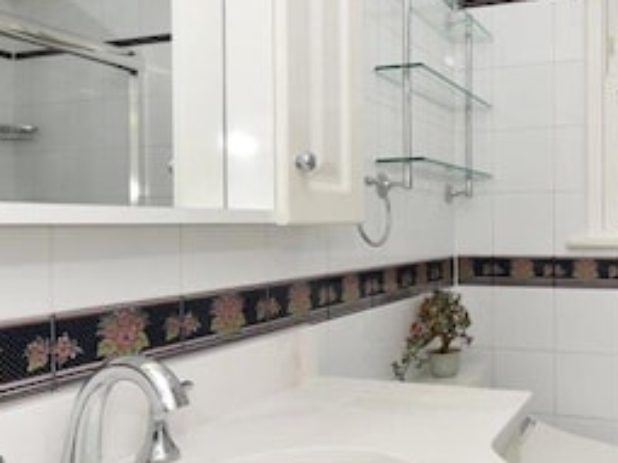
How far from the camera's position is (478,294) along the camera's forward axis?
6.60 ft

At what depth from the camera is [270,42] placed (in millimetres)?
1067

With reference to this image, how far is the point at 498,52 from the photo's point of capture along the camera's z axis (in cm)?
197

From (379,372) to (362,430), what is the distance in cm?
69

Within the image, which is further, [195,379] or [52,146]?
[195,379]

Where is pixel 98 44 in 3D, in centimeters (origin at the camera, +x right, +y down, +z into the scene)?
(-26, -25, 97)

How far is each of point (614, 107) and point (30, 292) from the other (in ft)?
5.41

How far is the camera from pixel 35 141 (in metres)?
0.89

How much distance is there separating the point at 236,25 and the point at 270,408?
65 centimetres

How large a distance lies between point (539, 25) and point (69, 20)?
146 cm

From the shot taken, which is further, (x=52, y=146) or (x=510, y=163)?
(x=510, y=163)

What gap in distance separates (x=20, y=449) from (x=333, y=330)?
0.71 meters

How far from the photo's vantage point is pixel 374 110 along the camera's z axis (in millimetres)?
1611

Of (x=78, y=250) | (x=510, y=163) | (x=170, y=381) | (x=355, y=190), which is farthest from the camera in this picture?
(x=510, y=163)

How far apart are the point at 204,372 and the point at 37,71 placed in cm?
51

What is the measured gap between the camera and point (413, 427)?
95 cm

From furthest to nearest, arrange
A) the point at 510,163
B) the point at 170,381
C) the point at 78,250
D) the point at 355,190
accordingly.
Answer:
the point at 510,163 > the point at 355,190 > the point at 78,250 > the point at 170,381

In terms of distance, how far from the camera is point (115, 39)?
987 mm

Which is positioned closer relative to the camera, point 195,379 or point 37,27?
point 37,27

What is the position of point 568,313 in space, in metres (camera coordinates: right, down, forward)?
(0.81, 0.26, 1.84)

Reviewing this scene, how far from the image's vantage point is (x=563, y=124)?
6.09 ft

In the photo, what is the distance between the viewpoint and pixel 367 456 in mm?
879

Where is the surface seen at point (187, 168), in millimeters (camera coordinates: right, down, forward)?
(-169, -98, 1074)
